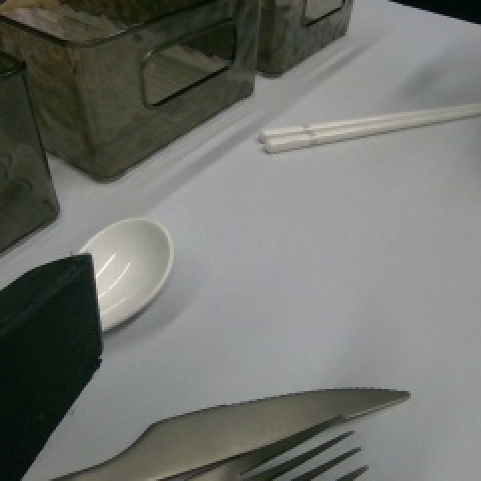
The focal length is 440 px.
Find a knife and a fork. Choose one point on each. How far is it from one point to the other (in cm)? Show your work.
Knife: at (193, 439), depth ≈ 15.0 cm
Fork: at (253, 459), depth ≈ 14.8 cm
Offset across the image ≈ 2.2 cm
Depth offset = 15.0 − 14.8 = 0.2 cm
Straight-line distance = √(offset across the image² + depth offset²) = √(2.2² + 0.2²) = 2.2 cm
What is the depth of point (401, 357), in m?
0.18
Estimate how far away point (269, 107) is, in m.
0.32
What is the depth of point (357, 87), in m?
0.36
